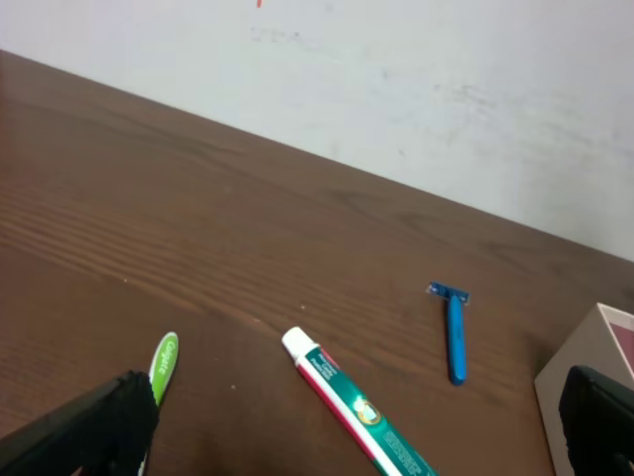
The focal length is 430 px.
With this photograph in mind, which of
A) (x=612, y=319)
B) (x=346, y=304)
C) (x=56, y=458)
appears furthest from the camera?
(x=346, y=304)

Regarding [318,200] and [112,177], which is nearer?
[112,177]

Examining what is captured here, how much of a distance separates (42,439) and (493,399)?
321 millimetres

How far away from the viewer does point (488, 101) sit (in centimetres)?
53.2

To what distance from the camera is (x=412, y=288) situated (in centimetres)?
41.0

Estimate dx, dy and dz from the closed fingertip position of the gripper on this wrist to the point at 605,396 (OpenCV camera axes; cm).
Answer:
(4.4, -0.7, -2.5)

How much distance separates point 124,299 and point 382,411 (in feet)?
0.647

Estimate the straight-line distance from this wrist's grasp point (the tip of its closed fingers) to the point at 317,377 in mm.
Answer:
191

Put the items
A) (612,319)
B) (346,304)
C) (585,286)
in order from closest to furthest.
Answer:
(612,319) → (346,304) → (585,286)

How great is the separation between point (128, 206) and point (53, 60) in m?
0.368

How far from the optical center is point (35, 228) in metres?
0.352

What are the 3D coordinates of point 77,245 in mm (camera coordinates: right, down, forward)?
(-187, 6, 349)

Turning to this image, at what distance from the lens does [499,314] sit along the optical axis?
1.355ft

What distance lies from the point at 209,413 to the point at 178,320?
76 mm

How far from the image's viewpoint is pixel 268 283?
367mm

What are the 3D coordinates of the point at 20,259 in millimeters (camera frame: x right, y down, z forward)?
(-212, 16, 322)

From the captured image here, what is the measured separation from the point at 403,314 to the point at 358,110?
30.9cm

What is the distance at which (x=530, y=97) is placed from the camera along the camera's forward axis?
1.700 feet

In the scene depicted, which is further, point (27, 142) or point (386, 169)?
point (386, 169)

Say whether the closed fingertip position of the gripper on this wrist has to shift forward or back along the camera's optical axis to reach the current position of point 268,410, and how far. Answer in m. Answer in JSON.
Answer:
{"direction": "forward", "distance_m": 0.174}

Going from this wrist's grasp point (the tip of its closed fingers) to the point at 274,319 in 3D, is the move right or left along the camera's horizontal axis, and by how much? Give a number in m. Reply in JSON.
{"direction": "left", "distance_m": 0.039}

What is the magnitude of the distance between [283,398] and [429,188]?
415 millimetres

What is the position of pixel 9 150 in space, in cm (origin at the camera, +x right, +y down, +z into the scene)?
(-29.6, -8.5, 43.4)

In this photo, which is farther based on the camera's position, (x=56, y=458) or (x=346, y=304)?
(x=346, y=304)

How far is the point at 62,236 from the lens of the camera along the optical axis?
35.3cm

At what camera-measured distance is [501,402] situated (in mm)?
319

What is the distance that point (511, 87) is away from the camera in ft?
1.699
